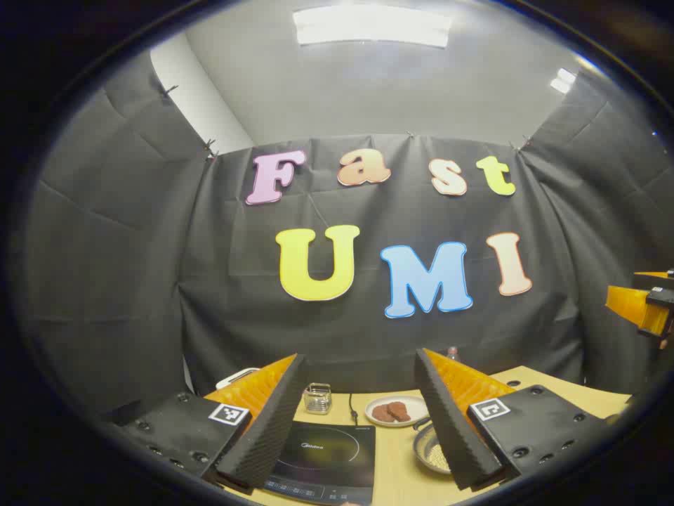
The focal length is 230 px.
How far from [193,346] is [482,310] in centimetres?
130.3

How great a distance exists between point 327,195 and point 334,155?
31.7cm

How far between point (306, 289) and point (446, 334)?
1.940ft

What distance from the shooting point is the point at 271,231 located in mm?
969

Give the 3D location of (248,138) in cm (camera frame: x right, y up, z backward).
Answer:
(-124.7, 178.1, -255.2)

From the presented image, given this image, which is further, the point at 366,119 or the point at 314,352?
the point at 366,119

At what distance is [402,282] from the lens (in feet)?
2.761

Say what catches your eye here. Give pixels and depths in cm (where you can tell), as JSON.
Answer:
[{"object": "black induction cooktop", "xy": [326, 457]}, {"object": "pot", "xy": [432, 450]}, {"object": "white plate", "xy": [398, 410], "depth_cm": 52.9}, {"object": "small glass jar", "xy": [317, 398]}]

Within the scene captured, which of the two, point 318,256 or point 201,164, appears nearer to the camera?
point 318,256

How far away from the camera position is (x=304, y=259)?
90.4 centimetres

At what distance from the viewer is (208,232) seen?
98.7 centimetres

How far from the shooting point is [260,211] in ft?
3.338

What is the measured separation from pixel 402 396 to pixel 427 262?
60.7cm

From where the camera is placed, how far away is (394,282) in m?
0.845

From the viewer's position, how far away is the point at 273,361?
2.622ft

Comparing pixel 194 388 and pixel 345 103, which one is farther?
pixel 345 103

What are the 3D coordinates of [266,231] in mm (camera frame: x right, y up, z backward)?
(-319, 110, -971)

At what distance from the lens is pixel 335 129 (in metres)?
2.541
